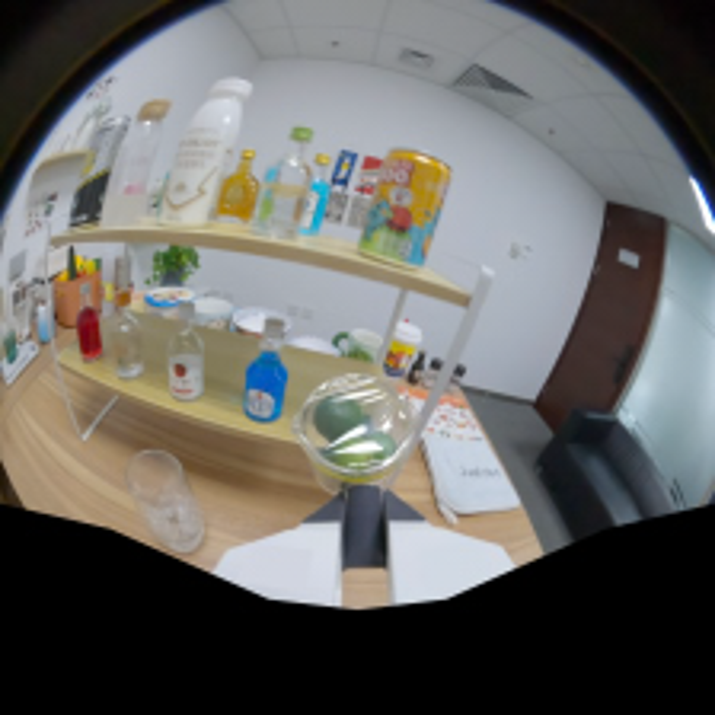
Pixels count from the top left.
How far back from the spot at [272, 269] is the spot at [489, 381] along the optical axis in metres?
0.559 m
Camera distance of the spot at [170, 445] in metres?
0.353 m
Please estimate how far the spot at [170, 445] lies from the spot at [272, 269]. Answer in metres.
1.780 m
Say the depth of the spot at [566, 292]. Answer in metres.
2.066 m
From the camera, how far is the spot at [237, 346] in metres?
0.369 m
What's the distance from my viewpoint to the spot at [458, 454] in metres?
0.505 m
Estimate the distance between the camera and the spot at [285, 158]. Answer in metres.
0.164 m
